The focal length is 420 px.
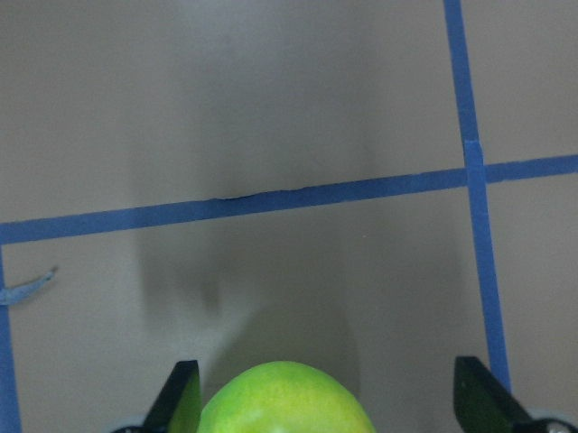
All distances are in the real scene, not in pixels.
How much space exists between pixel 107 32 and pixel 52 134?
55 millimetres

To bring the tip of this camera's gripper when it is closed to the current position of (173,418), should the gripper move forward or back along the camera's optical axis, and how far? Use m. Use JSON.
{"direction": "back", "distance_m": 0.044}

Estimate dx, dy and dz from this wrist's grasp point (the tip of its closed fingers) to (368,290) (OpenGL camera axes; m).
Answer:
(0.026, 0.021, -0.049)

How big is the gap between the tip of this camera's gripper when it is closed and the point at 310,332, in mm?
46

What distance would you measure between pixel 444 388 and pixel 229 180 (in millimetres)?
151

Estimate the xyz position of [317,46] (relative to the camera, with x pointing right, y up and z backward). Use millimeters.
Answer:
(13, 86, -210)

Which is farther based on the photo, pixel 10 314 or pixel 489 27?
pixel 489 27

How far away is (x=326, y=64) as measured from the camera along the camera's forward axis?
0.688ft

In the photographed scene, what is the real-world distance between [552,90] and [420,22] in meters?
0.08

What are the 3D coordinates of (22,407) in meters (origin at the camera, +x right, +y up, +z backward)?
(-0.123, -0.087, -0.190)

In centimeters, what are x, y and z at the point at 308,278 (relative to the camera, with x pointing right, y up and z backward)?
(0.8, -3.0, -20.6)

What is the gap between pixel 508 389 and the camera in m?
0.22

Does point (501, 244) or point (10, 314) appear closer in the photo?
point (10, 314)

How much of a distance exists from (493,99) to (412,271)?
10.0cm

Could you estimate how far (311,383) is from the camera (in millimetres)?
160

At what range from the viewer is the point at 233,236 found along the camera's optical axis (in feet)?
0.67

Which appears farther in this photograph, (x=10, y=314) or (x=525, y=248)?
(x=525, y=248)

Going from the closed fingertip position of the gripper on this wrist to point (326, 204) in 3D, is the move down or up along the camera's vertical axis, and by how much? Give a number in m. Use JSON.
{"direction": "up", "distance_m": 0.064}

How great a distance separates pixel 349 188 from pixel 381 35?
0.08 m

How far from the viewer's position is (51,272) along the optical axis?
7.56 inches

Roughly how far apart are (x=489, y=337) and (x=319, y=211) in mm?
110

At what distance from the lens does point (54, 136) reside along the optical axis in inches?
7.65

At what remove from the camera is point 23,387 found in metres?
0.19

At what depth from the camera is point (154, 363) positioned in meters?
0.20

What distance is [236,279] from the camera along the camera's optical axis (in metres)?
0.20
